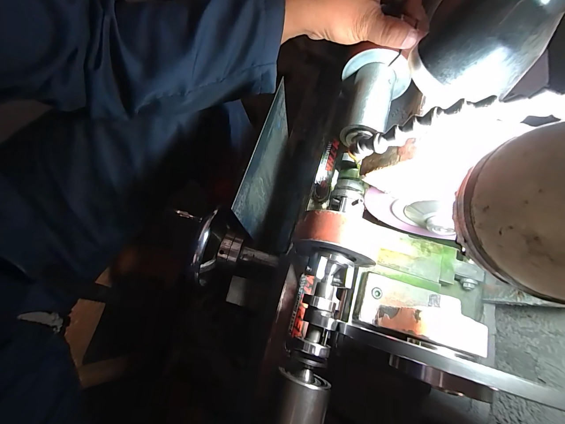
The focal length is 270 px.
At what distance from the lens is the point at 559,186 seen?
0.09 meters

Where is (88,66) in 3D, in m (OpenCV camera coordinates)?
(-0.186, -0.140, 0.258)

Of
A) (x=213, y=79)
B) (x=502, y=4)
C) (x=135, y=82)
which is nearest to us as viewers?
(x=502, y=4)

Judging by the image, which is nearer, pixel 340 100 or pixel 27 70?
pixel 27 70

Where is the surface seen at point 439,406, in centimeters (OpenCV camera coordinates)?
(23.2, 28.8, 39.8)

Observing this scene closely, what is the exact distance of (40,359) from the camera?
0.37m

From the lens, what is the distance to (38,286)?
362 millimetres

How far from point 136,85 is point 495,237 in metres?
0.32

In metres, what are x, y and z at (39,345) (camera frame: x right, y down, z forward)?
(-0.334, 0.183, 0.369)

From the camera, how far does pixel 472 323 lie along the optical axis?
22.5 centimetres

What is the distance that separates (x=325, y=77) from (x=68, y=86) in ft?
1.39

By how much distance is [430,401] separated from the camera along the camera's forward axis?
0.40m

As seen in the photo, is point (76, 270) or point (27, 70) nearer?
point (27, 70)

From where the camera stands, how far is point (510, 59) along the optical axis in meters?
0.18

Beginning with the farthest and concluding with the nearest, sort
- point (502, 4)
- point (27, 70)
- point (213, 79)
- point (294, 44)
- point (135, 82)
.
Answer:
point (294, 44) → point (213, 79) → point (135, 82) → point (27, 70) → point (502, 4)

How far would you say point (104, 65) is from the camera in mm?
265

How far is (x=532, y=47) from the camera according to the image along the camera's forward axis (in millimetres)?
180

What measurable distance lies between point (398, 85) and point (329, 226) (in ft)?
0.73

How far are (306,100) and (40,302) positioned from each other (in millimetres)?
542

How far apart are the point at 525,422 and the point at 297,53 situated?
2.307 feet

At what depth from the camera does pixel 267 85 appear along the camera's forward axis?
1.157 ft

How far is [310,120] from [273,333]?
399mm

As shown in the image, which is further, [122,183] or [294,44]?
[294,44]
